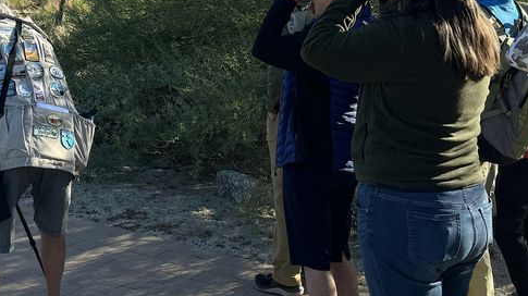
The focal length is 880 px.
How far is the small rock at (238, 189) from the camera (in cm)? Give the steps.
Edge pixels: (215, 179), (261, 194)
Real size ≈ 39.1 cm
Size in the image = √((261 − 215)² + (194 − 179)²) = 48 px
Depth = focal length × real size / size in the image = 880 × 39.1 / 48 = 716.8 cm
